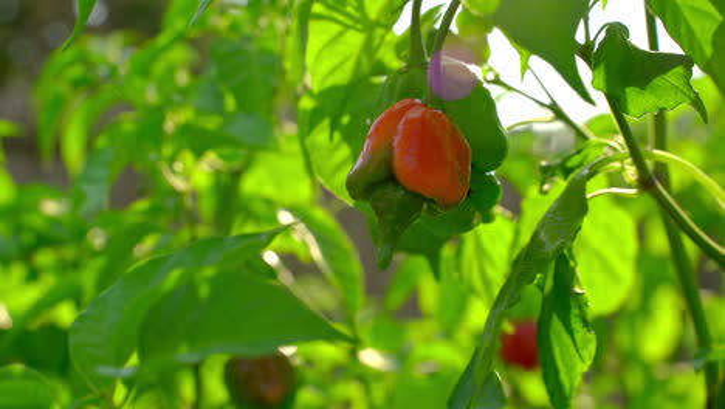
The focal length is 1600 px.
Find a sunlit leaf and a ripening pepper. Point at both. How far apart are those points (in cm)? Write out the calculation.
Sunlit leaf: at (138, 296), depth ≈ 56.8 cm
Ripening pepper: at (414, 155), depth ≈ 51.0 cm
Gap across the image ≈ 10.7 cm
Depth gap = 56.8 - 51.0 = 5.8 cm
Total distance = √(gap across the image² + depth gap²) = √(10.7² + 5.8²) = 12.2 cm
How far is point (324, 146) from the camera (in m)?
0.588
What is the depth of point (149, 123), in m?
0.811
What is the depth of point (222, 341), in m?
0.583
